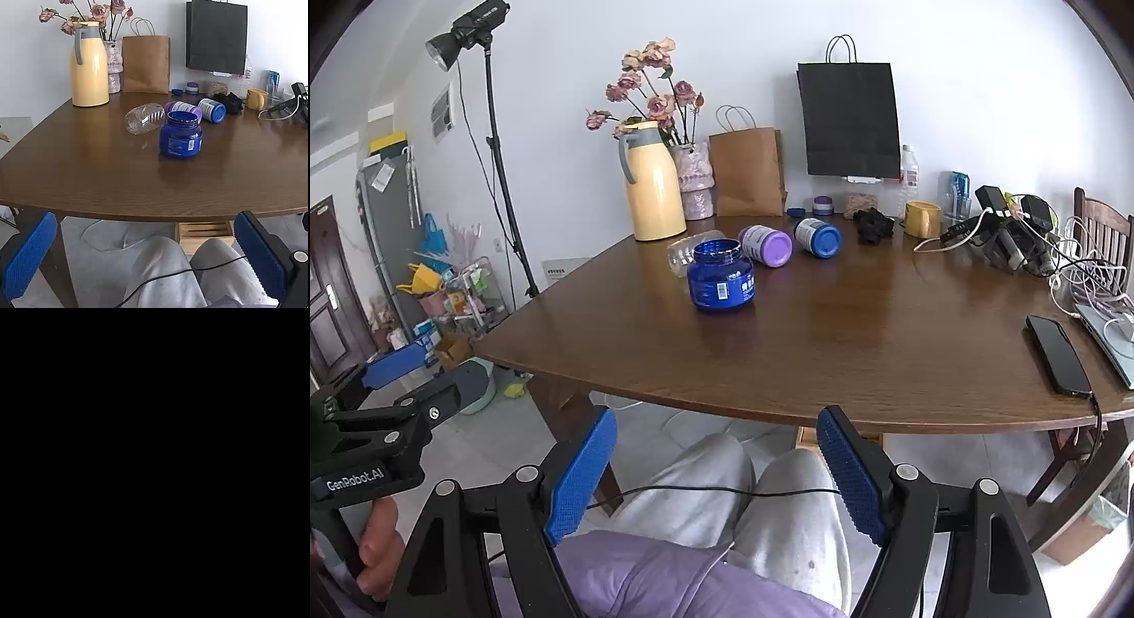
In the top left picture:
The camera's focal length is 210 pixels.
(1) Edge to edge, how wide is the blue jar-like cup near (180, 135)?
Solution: ~8.5 cm
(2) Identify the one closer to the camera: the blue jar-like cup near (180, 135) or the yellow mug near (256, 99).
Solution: The blue jar-like cup
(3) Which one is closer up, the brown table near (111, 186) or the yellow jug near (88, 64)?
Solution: The brown table
